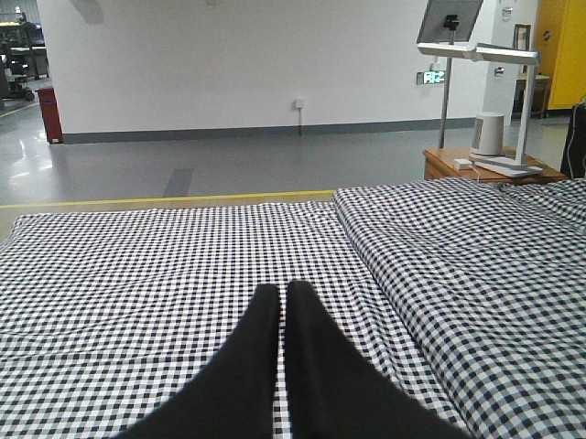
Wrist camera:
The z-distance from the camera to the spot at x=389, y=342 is 83 centimeters.
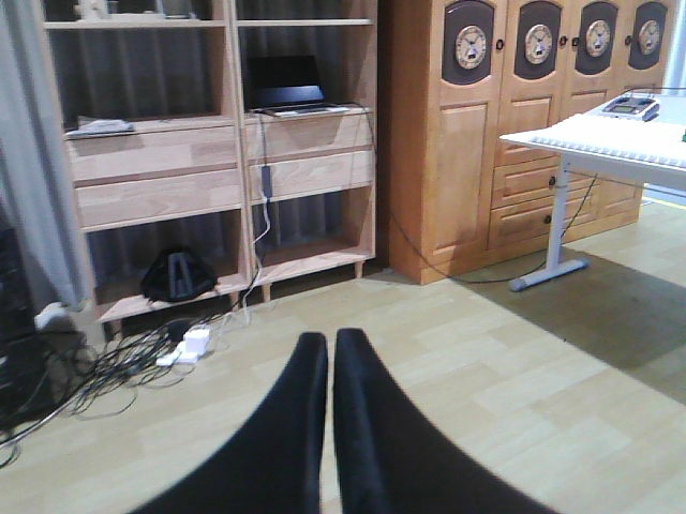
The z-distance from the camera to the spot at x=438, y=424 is 149 centimeters.
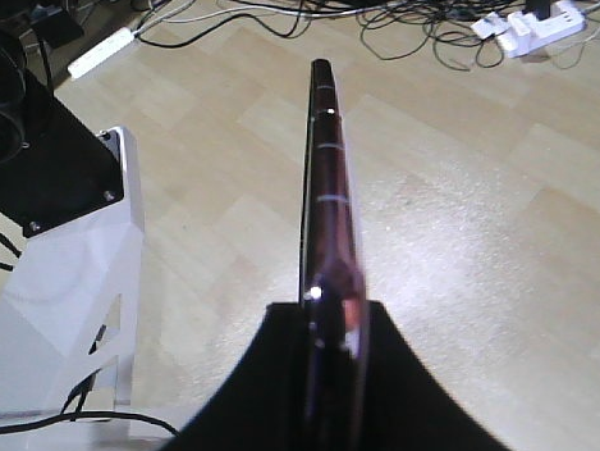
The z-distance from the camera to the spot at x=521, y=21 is 146 centimeters.
